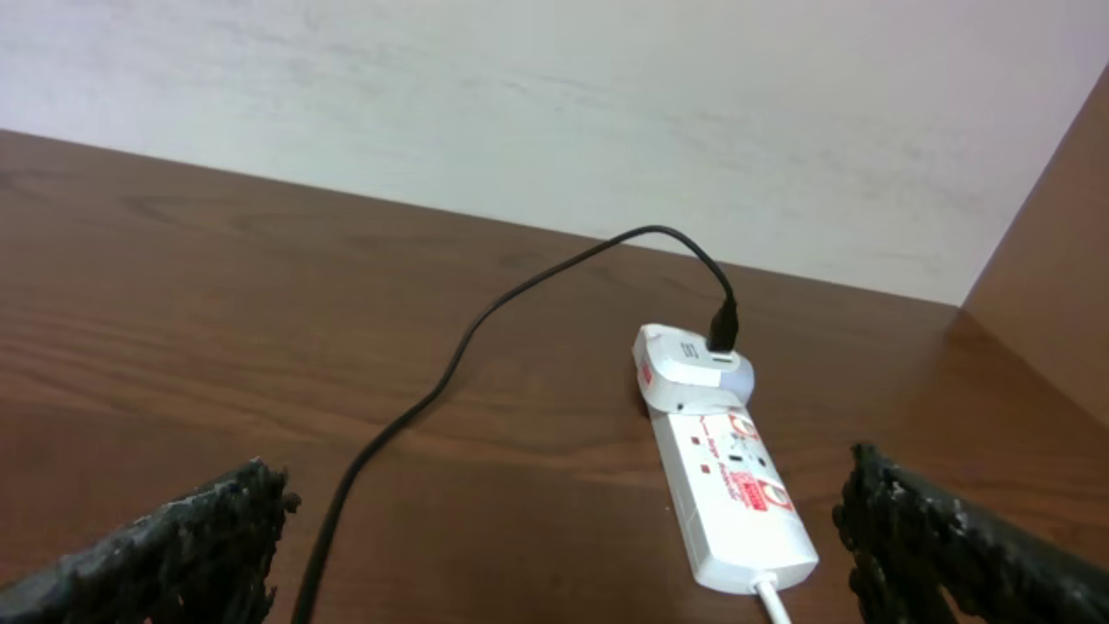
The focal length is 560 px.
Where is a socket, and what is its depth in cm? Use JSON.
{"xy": [725, 468], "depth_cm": 30.7}
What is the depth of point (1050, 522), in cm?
35.7
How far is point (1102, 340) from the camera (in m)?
0.51
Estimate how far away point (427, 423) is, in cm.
33.4
